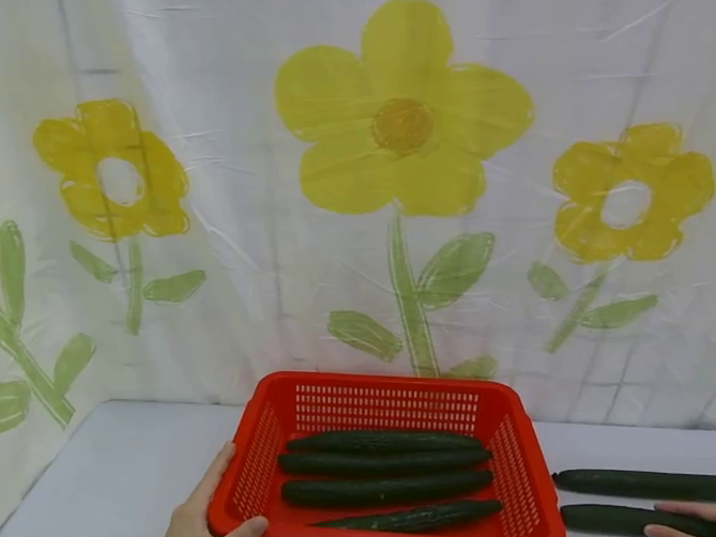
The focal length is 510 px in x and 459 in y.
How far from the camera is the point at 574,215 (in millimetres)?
600

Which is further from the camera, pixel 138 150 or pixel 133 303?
pixel 133 303

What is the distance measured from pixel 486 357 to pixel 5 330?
592 mm

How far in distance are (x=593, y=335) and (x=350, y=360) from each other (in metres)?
0.325

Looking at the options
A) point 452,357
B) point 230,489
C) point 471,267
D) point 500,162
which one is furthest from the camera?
point 452,357

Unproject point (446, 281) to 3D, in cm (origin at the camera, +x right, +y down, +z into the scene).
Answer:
(11.3, 1.9, 65.7)

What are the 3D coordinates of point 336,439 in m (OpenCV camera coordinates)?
(-0.028, 0.258, 0.673)

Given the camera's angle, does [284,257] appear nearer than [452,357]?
Yes

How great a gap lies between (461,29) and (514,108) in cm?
10.2

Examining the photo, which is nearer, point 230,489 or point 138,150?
point 230,489

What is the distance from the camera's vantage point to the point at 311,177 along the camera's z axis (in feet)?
1.905

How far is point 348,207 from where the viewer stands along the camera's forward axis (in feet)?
1.953

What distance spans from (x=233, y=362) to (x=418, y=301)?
28.9 centimetres

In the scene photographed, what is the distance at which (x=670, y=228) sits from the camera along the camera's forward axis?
1.987 ft

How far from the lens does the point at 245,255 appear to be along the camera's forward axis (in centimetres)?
63.6

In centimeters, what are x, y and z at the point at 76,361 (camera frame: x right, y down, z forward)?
(-39.4, 14.5, 69.2)

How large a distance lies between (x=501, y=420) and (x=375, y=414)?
163 millimetres

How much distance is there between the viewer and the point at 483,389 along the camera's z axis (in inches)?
26.06

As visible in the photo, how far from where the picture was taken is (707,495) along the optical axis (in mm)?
636

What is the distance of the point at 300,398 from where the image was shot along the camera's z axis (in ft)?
2.237

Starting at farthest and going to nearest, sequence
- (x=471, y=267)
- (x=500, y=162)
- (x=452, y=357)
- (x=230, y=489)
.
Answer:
(x=452, y=357), (x=471, y=267), (x=500, y=162), (x=230, y=489)

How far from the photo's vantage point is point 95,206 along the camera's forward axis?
598 millimetres

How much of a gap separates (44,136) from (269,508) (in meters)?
0.535
